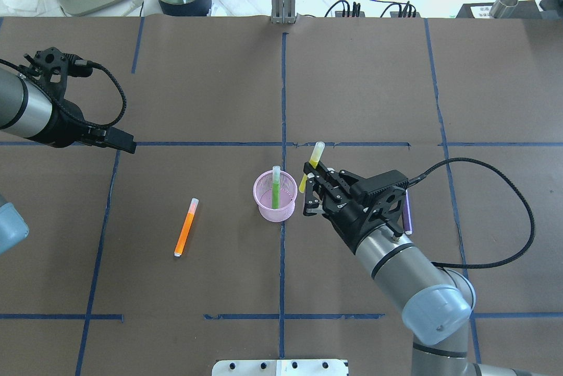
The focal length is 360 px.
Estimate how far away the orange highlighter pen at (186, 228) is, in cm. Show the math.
Endpoints: (177, 257), (196, 198)
Actual size ≈ 13.7 cm
Apparent size = √((196 − 177)² + (257 − 198)²) = 62 px
Distance = focal length × actual size ÷ apparent size = 360 × 13.7 ÷ 62 = 79.5 cm
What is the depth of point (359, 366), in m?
0.721
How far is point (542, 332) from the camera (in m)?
0.750
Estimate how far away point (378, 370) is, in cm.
72.3
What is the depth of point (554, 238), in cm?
82.2
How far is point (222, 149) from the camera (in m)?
0.892
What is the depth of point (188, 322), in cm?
75.1
